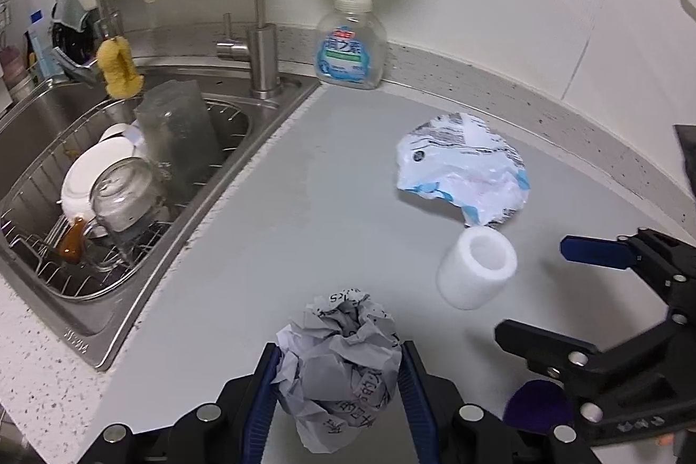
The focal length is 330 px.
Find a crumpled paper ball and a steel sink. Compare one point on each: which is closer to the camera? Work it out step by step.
Crumpled paper ball: pixel (340, 371), depth ≈ 10.0 cm
Steel sink: pixel (89, 320), depth ≈ 19.7 cm
Depths: 10.0 < 19.7
Closer: crumpled paper ball
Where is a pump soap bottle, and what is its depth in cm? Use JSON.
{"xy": [350, 42], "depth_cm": 30.8}
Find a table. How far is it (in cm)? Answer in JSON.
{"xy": [242, 246], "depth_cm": 23.6}
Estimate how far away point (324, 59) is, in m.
0.340
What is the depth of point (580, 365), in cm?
9.9
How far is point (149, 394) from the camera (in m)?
0.175
